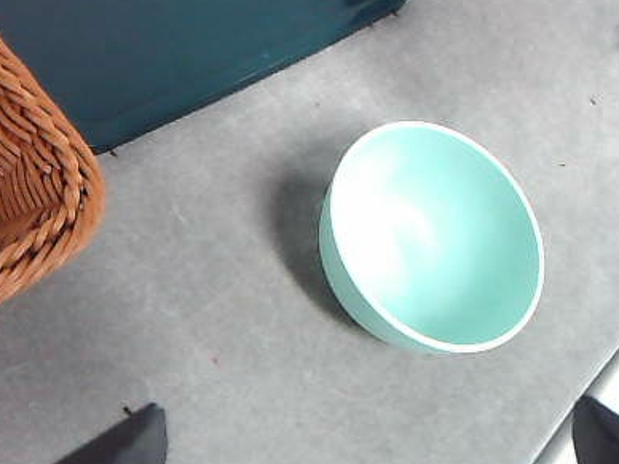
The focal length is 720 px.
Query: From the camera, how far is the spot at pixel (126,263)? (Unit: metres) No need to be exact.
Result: 0.34 m
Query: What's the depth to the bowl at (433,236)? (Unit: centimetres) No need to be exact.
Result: 41 cm
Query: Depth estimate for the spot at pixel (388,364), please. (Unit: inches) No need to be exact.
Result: 15 in
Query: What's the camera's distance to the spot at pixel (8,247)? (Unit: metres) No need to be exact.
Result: 0.26 m
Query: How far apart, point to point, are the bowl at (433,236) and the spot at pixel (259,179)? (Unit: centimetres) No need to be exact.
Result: 11 cm
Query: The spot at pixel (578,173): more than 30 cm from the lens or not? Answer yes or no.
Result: yes
